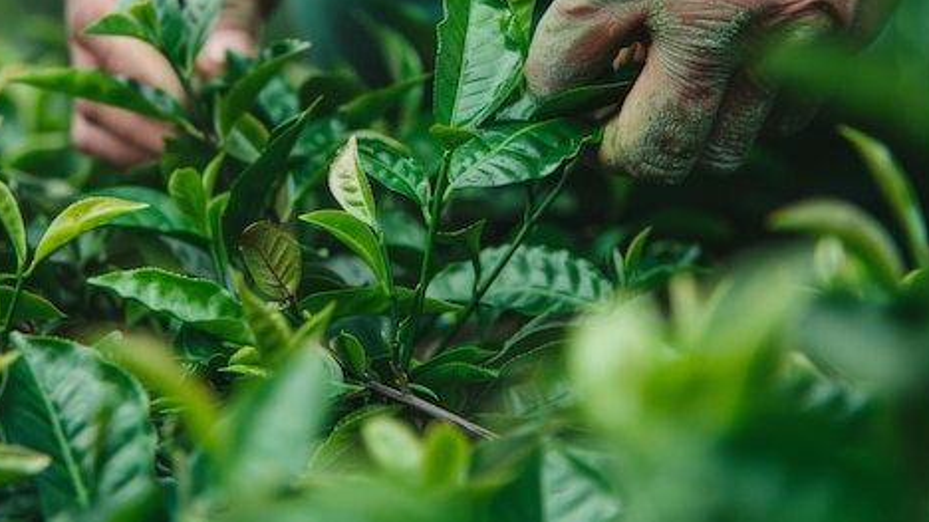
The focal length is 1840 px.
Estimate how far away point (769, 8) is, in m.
0.755
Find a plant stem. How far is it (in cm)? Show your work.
Pixel: (425, 264)
Endpoints: (403, 372), (449, 149)
Size in the image = √((449 − 403)² + (372 − 149)²) = 228 px
Actual size ≈ 8.3 cm
Distance from the camera = focal length × actual size ÷ size in the image = 1840 × 8.3 ÷ 228 = 67.0 cm
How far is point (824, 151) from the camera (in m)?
0.992
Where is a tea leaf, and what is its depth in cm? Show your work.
Pixel: (529, 280)
Endpoints: (433, 280), (608, 282)
Size in the image = √((608 − 433)² + (282 − 280)²) = 175 px
Actual size ≈ 7.0 cm
Distance from the camera = focal length × actual size ÷ size in the image = 1840 × 7.0 ÷ 175 = 73.6 cm
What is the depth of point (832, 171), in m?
0.996
